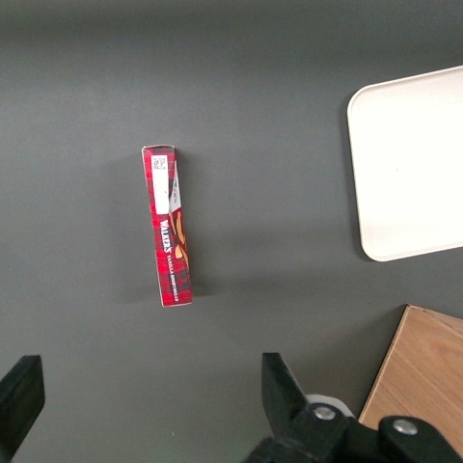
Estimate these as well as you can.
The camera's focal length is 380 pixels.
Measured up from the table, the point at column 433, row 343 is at 8.4 centimeters.
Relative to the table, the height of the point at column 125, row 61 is 0.0 centimeters.
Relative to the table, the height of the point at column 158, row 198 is 10.8 centimeters.
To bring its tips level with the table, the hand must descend 42.6 centimeters.
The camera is 57.6 centimeters above the table.
